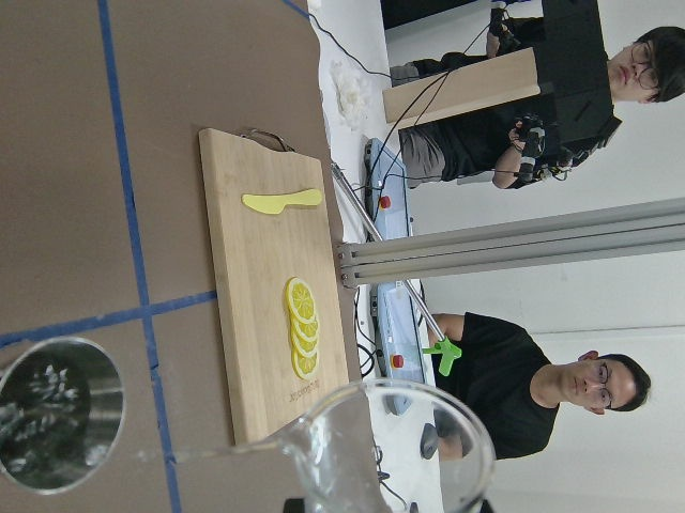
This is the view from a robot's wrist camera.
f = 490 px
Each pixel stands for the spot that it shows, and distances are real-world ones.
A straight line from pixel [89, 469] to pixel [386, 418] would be 4.0 inches long.
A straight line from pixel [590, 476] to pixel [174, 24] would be 107.0 inches long.
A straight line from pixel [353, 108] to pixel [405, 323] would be 20.5 inches long.
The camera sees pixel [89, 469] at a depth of 6.6 inches.
